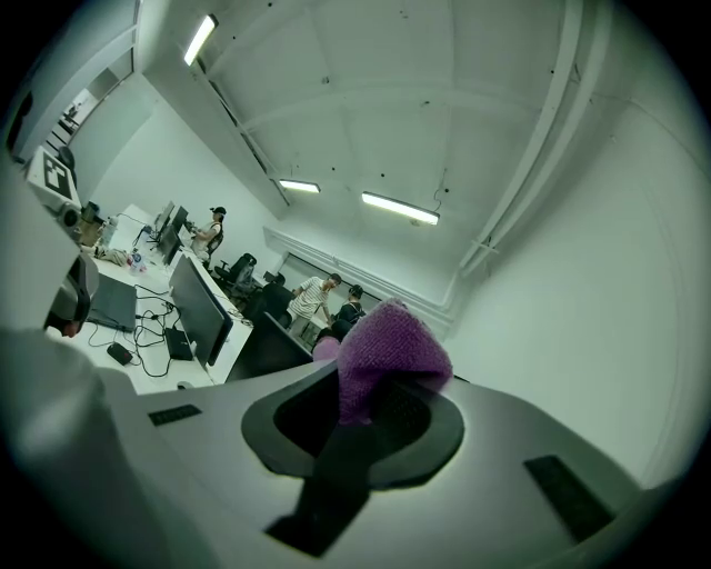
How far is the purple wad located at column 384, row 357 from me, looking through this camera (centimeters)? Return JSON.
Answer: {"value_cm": 7.7}
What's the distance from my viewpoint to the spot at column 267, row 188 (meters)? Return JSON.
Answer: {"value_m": 4.285}
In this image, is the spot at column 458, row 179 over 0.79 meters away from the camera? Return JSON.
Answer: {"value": true}
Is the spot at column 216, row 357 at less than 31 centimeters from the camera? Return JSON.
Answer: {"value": false}
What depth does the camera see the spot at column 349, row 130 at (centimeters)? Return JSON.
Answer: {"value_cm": 205.6}
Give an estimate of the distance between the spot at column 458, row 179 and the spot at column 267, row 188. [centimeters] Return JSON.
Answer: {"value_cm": 484.8}
